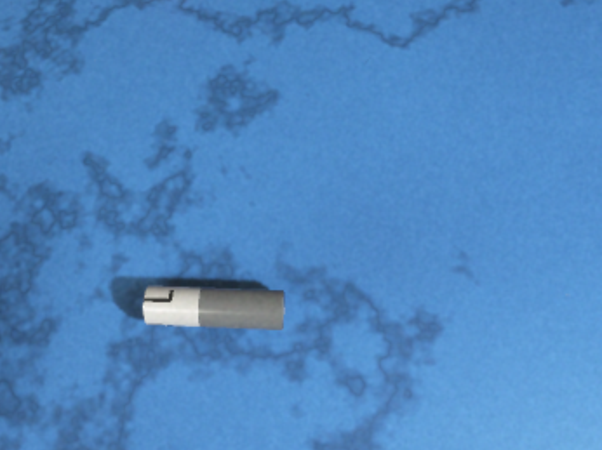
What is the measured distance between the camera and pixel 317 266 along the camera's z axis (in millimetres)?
224

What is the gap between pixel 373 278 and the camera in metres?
0.22

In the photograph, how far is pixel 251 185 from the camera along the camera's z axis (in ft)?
0.77

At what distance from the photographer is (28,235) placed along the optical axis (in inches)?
8.84

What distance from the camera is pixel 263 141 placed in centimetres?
24.3

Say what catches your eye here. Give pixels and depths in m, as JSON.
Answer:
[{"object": "battery", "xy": [214, 308], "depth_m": 0.202}]

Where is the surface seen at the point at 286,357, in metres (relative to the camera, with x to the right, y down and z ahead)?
(-0.006, 0.048, 0.211)

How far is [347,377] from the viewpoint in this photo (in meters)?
0.21

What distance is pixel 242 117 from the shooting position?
0.25 meters

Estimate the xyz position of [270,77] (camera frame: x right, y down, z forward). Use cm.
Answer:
(-1.4, -6.3, 25.4)

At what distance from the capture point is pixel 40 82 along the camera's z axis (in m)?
0.25
